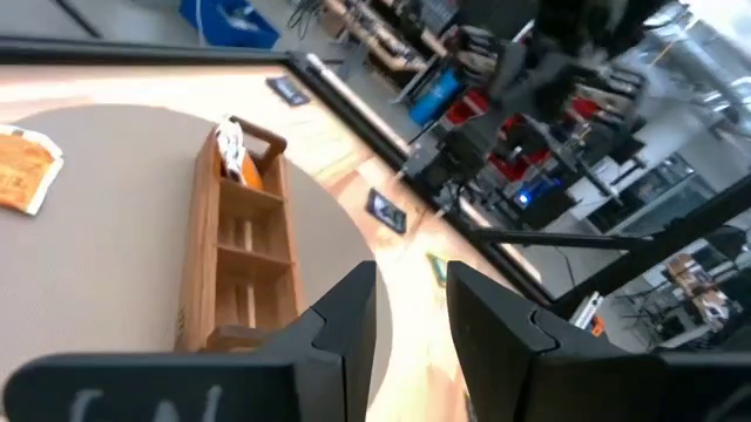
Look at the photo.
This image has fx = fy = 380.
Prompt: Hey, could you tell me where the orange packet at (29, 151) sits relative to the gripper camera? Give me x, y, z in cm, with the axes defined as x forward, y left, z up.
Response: 27.8, 25.8, 4.6

